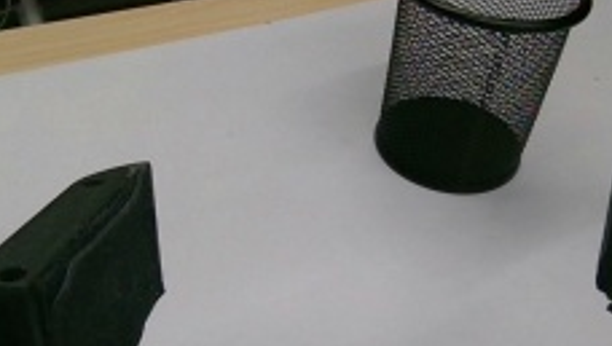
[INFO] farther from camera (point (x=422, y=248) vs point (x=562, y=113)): point (x=562, y=113)
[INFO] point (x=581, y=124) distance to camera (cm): 35.7
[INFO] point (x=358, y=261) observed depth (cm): 26.5
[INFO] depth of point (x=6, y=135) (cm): 32.0
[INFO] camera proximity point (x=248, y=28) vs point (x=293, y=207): point (x=293, y=207)
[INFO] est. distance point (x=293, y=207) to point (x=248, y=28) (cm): 18.7
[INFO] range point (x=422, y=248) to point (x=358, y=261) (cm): 3.3
